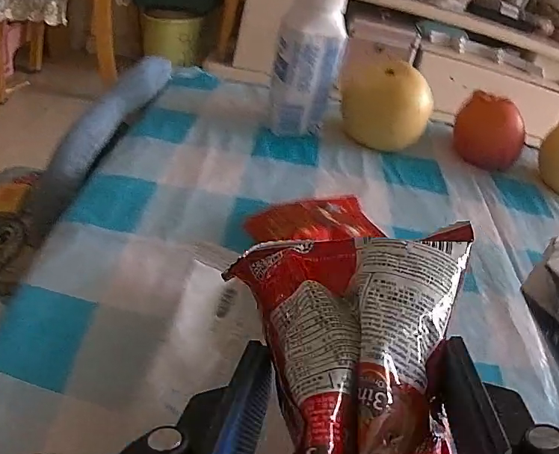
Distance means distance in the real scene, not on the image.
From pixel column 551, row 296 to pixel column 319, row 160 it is 255 millimeters.
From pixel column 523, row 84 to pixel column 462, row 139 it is 1137 millimeters.
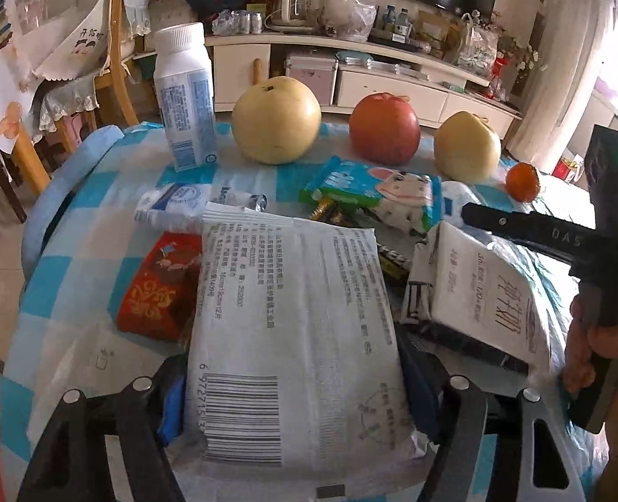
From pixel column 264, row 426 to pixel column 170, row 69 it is 226 millimeters.
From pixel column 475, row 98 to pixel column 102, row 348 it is 1656 millimeters.
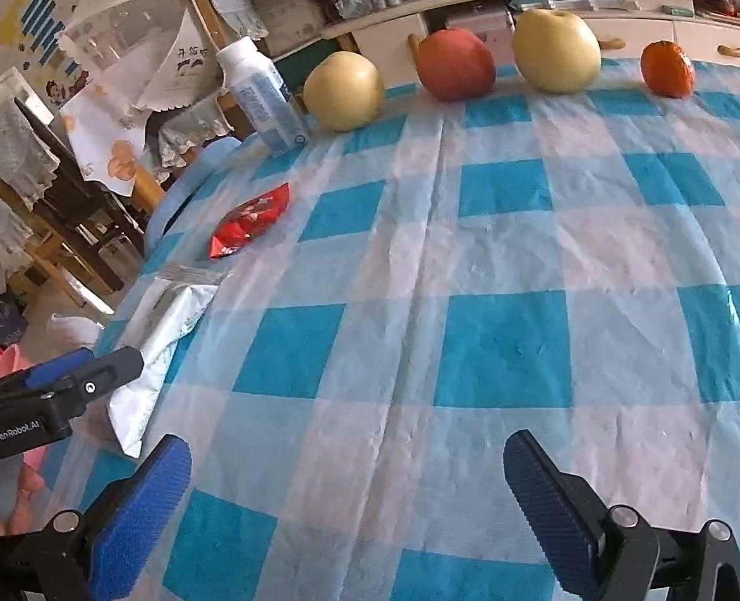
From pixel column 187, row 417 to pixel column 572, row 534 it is 199 millimeters.
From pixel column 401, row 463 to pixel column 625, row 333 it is 105 millimeters.
